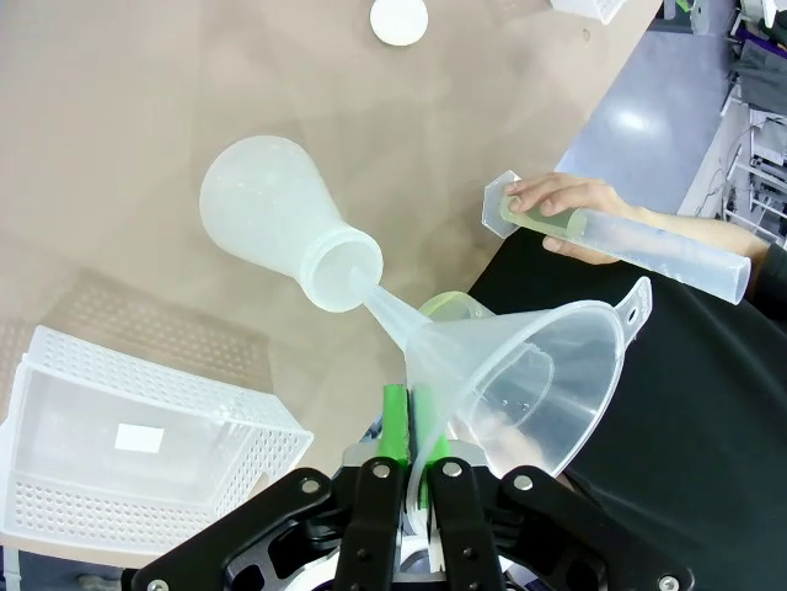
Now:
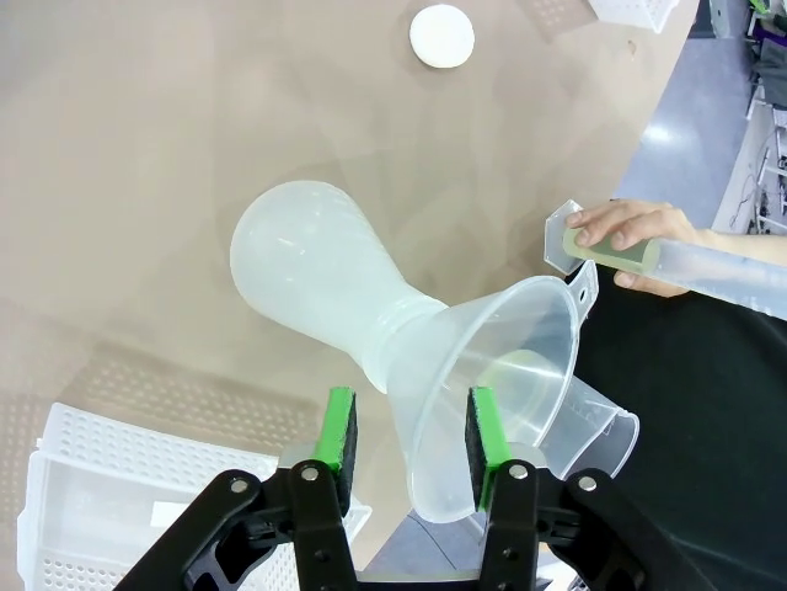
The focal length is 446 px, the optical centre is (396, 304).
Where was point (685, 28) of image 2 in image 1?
[644, 23]
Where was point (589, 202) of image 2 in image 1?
[527, 174]
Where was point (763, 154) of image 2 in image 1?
[734, 150]
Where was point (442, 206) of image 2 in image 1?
[389, 166]
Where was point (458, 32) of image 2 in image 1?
[413, 13]
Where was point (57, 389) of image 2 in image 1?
[42, 312]
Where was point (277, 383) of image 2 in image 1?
[234, 315]
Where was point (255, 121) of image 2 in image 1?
[229, 84]
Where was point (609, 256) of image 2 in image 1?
[538, 222]
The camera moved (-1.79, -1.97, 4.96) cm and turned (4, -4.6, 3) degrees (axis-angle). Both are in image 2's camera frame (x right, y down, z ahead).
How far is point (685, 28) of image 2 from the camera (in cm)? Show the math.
In image 1: (644, 23)
Lens distortion: too large to triangulate
Depth ≈ 46.2 cm
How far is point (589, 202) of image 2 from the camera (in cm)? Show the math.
In image 1: (527, 174)
Lens distortion: too large to triangulate
Depth ≈ 47.6 cm
